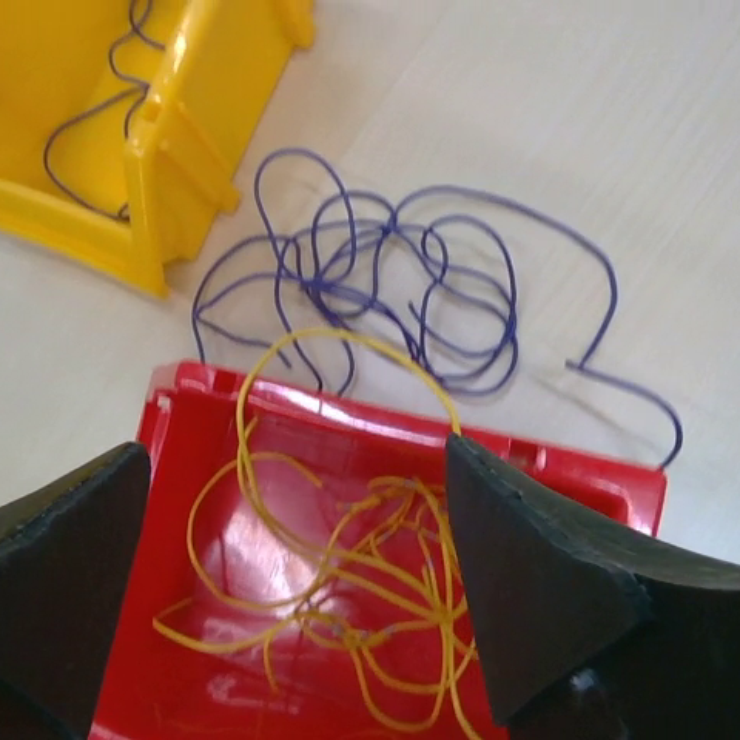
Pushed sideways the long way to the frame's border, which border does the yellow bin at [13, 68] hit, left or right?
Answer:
right
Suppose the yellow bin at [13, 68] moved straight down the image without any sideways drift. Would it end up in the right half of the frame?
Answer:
no
